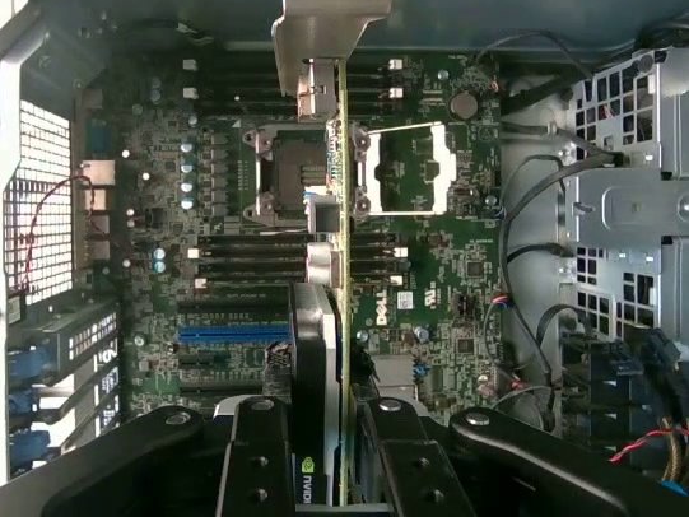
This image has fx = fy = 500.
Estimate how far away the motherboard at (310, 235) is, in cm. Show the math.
Real size ≈ 28.5 cm
Edge pixels: (112, 233), (496, 237)
Apparent size = √((496 - 112)² + (237 - 233)²) = 384 px
Distance from the camera = focal length · real size / apparent size = 500 · 28.5 / 384 = 37.1 cm
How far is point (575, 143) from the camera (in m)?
0.384
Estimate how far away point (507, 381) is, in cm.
37.6
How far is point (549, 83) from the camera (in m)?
0.390
